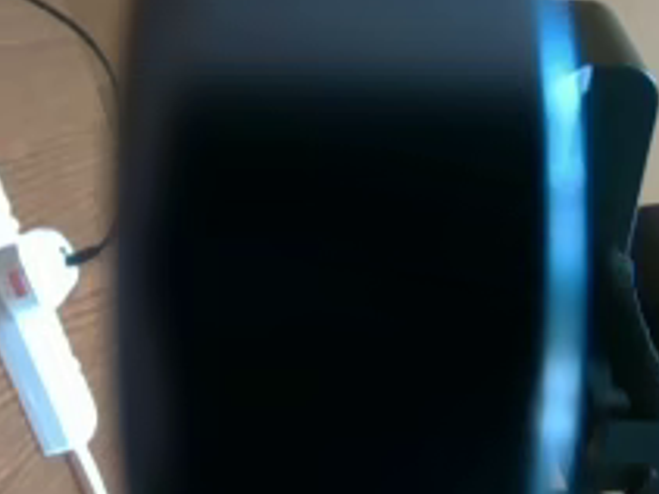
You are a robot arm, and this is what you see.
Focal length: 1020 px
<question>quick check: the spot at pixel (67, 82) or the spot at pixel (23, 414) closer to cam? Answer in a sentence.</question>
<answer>I'd say the spot at pixel (23, 414).</answer>
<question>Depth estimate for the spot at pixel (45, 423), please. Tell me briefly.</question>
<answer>Around 67.3cm.</answer>
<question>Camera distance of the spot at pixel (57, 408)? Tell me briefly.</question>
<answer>About 67.1cm from the camera.</answer>
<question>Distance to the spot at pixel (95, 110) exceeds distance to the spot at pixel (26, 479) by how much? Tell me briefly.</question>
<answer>About 33.7cm further away.</answer>
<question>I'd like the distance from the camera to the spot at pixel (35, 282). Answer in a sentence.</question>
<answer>I'd estimate 63.6cm.</answer>
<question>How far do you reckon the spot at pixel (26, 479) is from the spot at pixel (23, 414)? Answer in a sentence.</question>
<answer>It's about 4.5cm.</answer>
